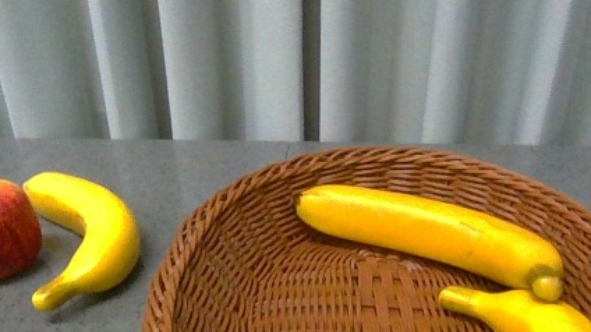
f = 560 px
[request] Estimate the yellow banana seen at column 474, row 242's real width, not how big it looks in the image. Use mm.
[reply] Maybe 37 mm.
[request] How far away from the viewer does the yellow banana seen at column 474, row 242 sit, in mm?
[reply] 344 mm from the camera.
[request] The yellow banana seen at column 474, row 242, length end to end, in mm?
[reply] Maybe 173 mm.
